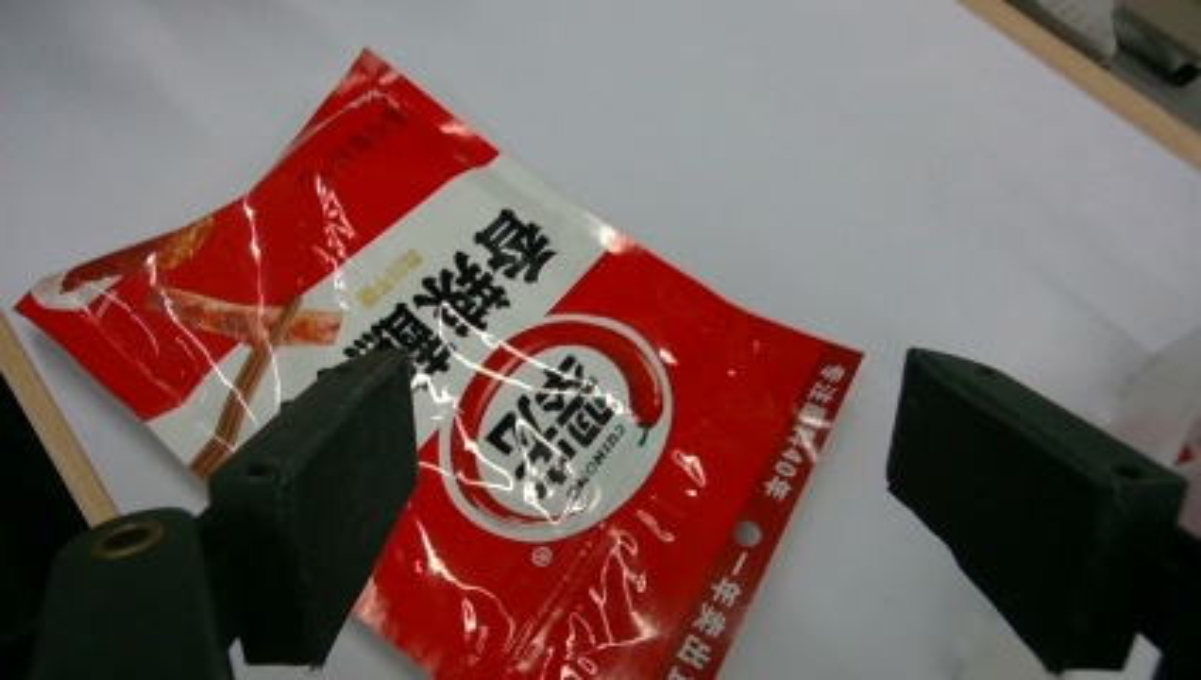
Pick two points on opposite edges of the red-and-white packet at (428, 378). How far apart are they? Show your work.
Actual size ≈ 19.5 cm
Opposite edges: (185, 229), (756, 581)
Size in the image = sqrt((756 - 185)^2 + (581 - 229)^2) = 671 px
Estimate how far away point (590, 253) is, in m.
0.233
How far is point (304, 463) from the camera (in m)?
0.066
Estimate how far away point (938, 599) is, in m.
0.196
